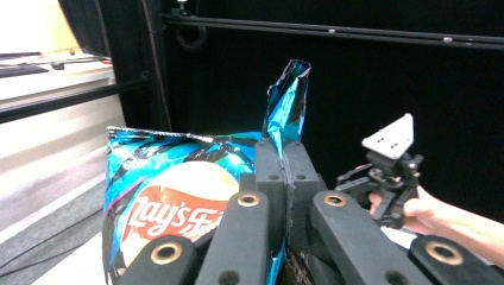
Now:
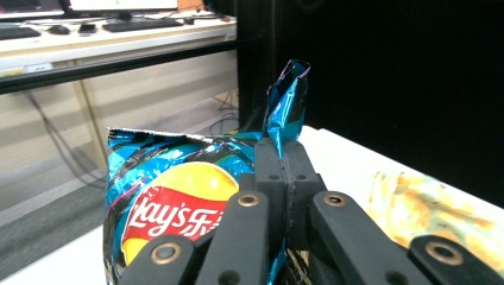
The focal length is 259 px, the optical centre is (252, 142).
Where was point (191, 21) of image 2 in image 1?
[61, 66]
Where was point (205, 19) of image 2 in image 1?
[80, 63]
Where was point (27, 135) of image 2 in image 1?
out of view
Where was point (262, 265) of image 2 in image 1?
on the gripper
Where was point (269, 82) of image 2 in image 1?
[164, 123]
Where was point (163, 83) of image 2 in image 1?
[31, 140]
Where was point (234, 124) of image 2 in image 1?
hidden
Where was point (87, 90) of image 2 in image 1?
out of view
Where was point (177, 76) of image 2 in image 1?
[51, 129]
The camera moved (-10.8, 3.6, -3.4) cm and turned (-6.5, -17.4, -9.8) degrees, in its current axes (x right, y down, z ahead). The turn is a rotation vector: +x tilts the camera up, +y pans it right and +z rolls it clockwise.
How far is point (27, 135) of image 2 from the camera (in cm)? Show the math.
In image 1: out of view, so can't triangulate
Depth ~ 114.7 cm
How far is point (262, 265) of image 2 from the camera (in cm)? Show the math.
In image 1: it moves with the camera, so can't triangulate
Depth ~ 5.1 cm
